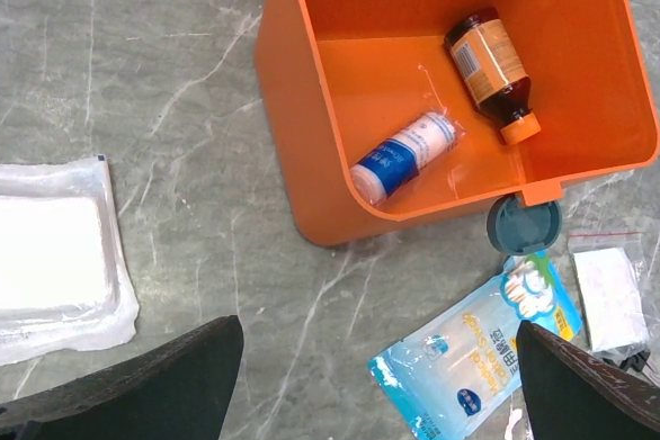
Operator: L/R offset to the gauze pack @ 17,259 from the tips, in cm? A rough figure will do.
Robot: left 19cm
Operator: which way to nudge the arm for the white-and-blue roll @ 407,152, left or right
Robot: right
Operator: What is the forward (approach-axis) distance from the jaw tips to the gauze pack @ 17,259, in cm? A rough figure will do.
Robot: 8cm
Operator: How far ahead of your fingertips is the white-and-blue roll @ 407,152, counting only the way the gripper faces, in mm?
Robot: 193mm
